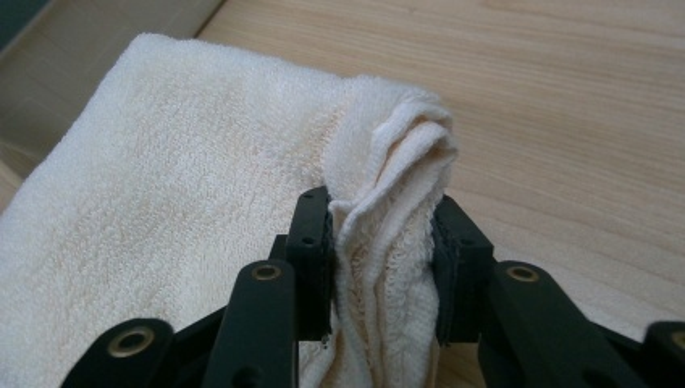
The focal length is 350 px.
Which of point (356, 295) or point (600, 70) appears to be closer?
point (356, 295)

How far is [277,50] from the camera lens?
218 millimetres

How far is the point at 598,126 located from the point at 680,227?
0.139 feet

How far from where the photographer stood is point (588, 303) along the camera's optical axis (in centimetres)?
10.7

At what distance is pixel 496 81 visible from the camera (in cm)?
15.3

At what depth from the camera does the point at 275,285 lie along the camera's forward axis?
2.59 inches

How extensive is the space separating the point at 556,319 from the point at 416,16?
0.175 m

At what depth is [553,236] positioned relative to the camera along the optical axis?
4.68 inches

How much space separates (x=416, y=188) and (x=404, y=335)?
0.035 meters

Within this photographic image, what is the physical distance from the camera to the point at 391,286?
0.273 feet

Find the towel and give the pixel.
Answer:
[163,201]

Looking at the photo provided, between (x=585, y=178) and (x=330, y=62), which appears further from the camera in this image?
(x=330, y=62)

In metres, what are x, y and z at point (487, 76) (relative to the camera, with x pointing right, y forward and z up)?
(0.065, 0.156, 0.052)

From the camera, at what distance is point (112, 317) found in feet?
0.378

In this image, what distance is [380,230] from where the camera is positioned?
8.5 centimetres

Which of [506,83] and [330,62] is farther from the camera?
[330,62]

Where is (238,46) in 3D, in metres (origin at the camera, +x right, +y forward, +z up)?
(-0.069, 0.235, 0.099)
